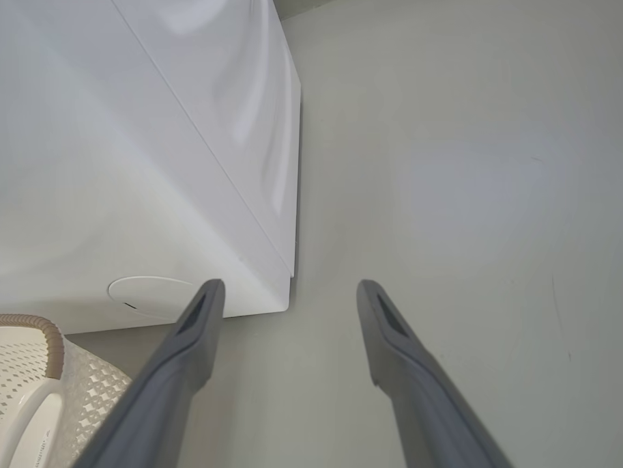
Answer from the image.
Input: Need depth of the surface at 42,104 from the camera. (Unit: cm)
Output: 13.2
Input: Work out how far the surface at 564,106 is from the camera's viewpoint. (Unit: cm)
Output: 39.0
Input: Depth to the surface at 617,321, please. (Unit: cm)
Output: 26.2
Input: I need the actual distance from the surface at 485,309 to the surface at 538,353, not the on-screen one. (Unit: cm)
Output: 4.8
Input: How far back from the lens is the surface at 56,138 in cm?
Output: 14.7
